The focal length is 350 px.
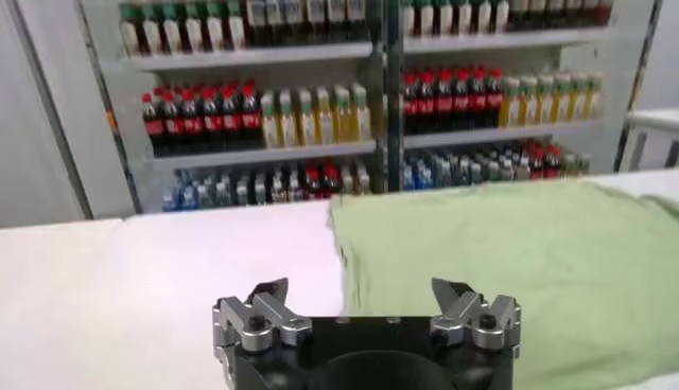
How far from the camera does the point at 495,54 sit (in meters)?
1.655

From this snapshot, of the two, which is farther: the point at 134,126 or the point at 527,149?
the point at 527,149

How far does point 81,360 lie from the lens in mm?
365

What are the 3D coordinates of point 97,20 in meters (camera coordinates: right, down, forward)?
(-0.856, -0.635, 1.222)

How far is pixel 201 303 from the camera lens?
17.25 inches

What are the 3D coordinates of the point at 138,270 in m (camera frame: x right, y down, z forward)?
(-0.296, 0.103, 0.511)

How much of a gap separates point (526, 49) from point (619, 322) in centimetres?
166.7

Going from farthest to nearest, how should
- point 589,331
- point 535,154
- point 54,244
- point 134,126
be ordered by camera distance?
point 535,154, point 134,126, point 54,244, point 589,331

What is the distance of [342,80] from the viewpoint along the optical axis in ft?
5.261

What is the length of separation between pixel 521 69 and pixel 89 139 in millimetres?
2273

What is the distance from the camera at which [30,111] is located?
179.4 centimetres

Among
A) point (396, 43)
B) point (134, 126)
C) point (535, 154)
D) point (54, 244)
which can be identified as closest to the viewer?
point (54, 244)

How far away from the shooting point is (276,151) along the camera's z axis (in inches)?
53.22

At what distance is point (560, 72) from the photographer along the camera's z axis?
58.51 inches

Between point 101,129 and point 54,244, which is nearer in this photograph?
point 54,244

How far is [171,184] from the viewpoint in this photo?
1559 millimetres

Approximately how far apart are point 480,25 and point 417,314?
1.304 meters

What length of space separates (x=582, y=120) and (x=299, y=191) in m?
1.231

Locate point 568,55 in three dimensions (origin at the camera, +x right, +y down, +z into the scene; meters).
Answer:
(1.095, -0.696, 1.662)

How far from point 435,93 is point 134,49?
112.7 cm

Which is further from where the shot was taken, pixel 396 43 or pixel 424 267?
pixel 396 43

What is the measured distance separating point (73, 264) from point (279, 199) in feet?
3.021

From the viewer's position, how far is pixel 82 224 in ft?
2.162
